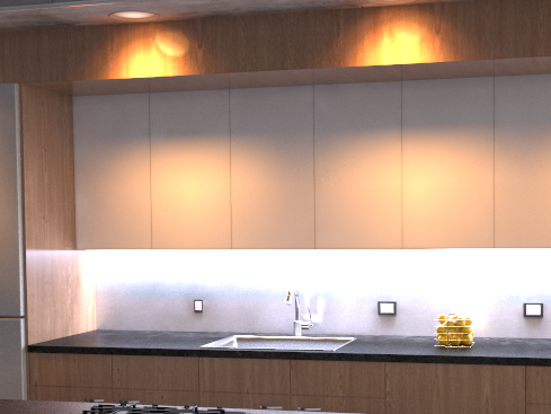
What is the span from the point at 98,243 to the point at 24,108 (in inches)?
35.9

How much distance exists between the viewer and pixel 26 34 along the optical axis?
5398mm

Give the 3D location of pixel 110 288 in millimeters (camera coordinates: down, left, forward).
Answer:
(497, 1001, 6101)

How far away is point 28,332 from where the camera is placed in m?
5.39

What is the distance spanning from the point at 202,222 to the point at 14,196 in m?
1.03

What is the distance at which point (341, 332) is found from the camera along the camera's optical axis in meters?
5.67

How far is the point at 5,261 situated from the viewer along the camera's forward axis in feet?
17.6

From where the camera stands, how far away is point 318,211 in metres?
5.48

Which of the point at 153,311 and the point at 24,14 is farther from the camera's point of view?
the point at 153,311

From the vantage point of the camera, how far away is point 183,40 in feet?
16.9

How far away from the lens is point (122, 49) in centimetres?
523

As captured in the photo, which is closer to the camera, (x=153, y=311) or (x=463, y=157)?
(x=463, y=157)

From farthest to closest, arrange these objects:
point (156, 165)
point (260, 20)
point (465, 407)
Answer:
point (156, 165), point (260, 20), point (465, 407)

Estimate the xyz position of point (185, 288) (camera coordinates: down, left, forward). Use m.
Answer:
(0.49, 0.54, 5.96)

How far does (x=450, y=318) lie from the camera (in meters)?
5.21

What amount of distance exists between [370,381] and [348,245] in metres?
0.88

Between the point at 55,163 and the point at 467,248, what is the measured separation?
2351 mm

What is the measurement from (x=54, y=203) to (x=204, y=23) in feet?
4.59

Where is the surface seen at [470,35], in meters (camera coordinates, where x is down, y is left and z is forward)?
(-0.80, -0.91, 4.71)

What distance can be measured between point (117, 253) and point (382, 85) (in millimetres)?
1926

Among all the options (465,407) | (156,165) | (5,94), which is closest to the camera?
(465,407)

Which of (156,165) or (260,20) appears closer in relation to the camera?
(260,20)

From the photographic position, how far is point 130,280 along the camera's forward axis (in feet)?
19.9
